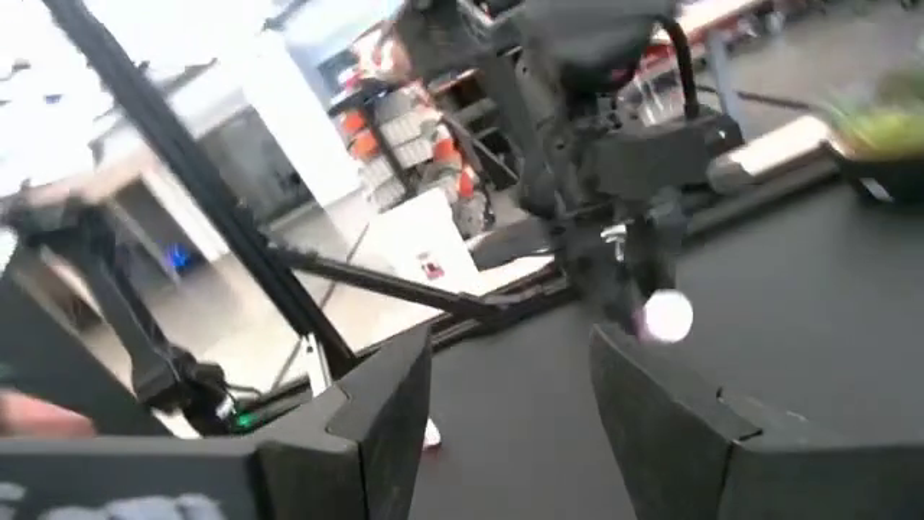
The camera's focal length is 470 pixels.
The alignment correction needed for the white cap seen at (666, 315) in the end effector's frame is 122 mm to the right and 84 mm down.
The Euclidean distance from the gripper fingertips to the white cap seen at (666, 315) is 232 mm.
